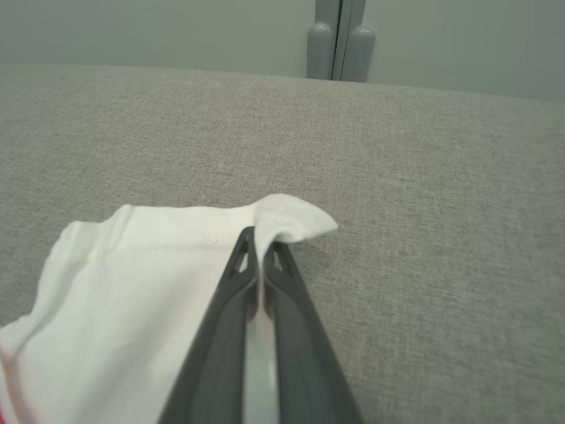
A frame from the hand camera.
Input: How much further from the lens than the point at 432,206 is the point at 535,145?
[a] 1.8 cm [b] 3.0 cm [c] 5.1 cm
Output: b
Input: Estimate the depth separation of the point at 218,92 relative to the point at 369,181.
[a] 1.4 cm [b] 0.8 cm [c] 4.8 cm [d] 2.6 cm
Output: c
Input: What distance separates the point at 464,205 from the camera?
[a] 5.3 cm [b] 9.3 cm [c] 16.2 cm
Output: c
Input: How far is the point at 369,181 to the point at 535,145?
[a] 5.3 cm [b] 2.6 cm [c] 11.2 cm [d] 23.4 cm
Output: c
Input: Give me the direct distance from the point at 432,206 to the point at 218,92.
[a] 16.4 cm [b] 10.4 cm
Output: a
